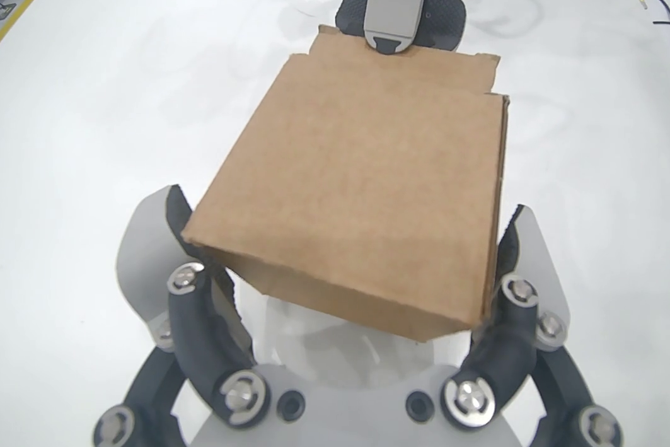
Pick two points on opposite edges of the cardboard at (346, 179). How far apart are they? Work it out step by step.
Real size ≈ 8.1 cm
Opposite edges: (226, 159), (498, 205)
Size in pixels = √((498 - 226)² + (205 - 159)²) = 276 px
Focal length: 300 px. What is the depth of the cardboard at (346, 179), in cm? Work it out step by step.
Depth = focal length × real size / size in pixels = 300 × 8.1 / 276 = 8.8 cm
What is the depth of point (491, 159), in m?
0.095
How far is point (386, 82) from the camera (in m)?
0.115
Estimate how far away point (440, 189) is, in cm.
8.6
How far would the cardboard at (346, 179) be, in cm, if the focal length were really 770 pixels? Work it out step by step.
Depth = focal length × real size / size in pixels = 770 × 8.1 / 276 = 22.6 cm
